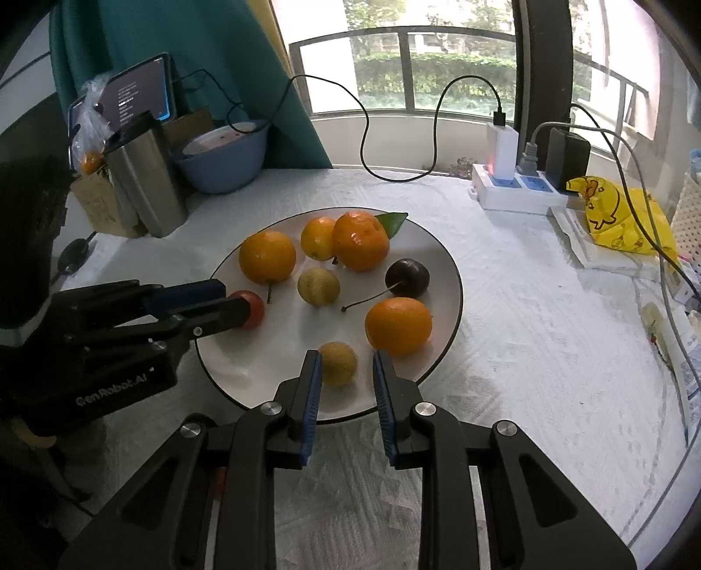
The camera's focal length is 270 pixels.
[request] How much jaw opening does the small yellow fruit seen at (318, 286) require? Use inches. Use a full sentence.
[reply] The real width of the small yellow fruit seen at (318, 286) is roughly 1.1in.
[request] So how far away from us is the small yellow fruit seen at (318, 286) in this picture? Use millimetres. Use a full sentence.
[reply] The small yellow fruit seen at (318, 286) is at a depth of 174mm.
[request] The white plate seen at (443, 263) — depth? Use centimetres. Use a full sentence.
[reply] From the viewpoint of this photo, the white plate seen at (443, 263) is 17.0cm away.
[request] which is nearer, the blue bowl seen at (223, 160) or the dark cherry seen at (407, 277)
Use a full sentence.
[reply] The nearer to the camera, of the blue bowl seen at (223, 160) and the dark cherry seen at (407, 277), is the dark cherry.
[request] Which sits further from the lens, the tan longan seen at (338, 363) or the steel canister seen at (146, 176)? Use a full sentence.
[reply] Of the steel canister seen at (146, 176) and the tan longan seen at (338, 363), the one with the larger depth is the steel canister.
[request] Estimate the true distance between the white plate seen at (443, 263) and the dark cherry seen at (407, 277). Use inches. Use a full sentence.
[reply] In the real scene, the white plate seen at (443, 263) and the dark cherry seen at (407, 277) are separated by 1.1in, point to point.
